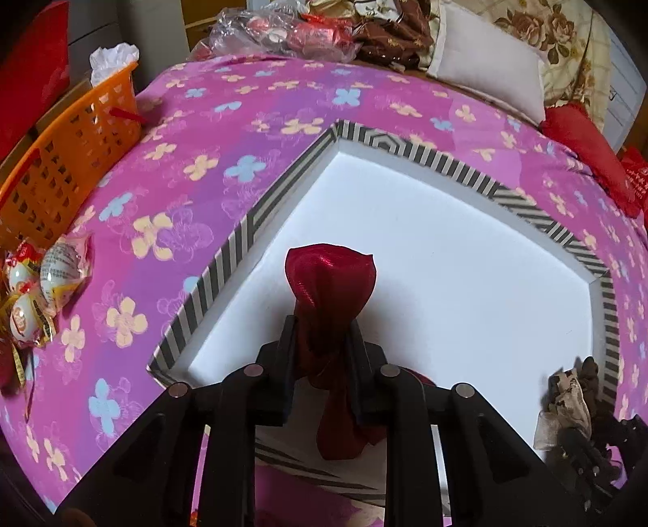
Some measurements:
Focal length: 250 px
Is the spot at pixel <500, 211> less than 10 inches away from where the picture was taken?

yes

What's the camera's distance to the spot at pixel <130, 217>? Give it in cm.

about 18.4 centimeters

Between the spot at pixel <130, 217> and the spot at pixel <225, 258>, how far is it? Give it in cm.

about 14.8 centimeters

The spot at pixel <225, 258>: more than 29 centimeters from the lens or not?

no

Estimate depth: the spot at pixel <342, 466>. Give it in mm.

about 102 millimeters

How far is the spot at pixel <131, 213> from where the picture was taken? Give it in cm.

about 18.6 centimeters

